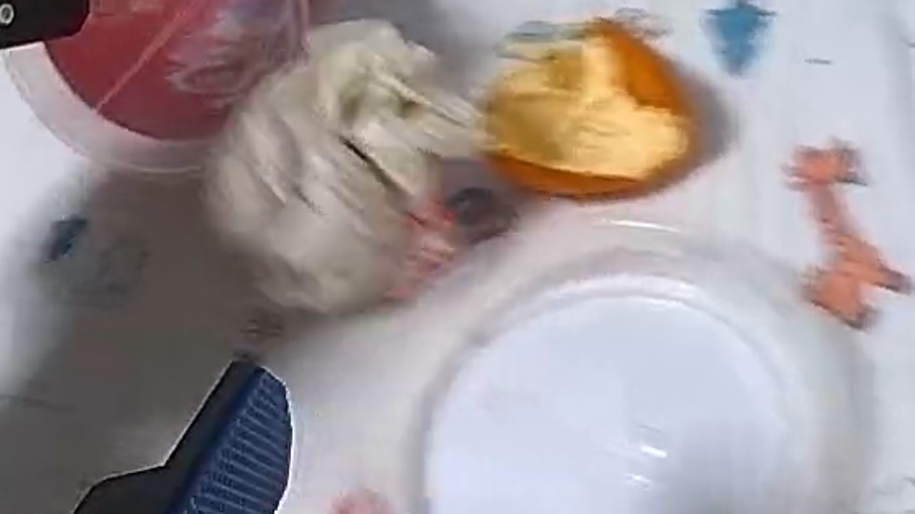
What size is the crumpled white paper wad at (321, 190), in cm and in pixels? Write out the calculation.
Actual span ≈ 6.8 cm
Endpoints: (261, 284), (415, 45)
Span in the image = sqrt((415 - 261)^2 + (284 - 45)^2) = 284 px
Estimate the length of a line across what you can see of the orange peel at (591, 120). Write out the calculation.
Actual span ≈ 4.6 cm
Endpoints: (580, 23), (600, 201)
Span in the image = sqrt((600 - 580)^2 + (201 - 23)^2) = 179 px
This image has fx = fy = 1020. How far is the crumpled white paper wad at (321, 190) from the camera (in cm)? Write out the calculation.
Distance from the camera = focal length * actual span / span in the image = 1020 * 6.8 / 284 = 24.4 cm
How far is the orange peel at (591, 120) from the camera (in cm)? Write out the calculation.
Distance from the camera = focal length * actual span / span in the image = 1020 * 4.6 / 179 = 26.2 cm
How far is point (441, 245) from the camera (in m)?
0.240
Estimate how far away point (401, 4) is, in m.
0.322
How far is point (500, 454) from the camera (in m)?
0.202
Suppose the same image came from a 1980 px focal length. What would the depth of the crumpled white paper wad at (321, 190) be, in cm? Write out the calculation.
Distance from the camera = focal length * actual span / span in the image = 1980 * 6.8 / 284 = 47.4 cm
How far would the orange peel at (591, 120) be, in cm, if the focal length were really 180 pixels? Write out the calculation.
Distance from the camera = focal length * actual span / span in the image = 180 * 4.6 / 179 = 4.6 cm
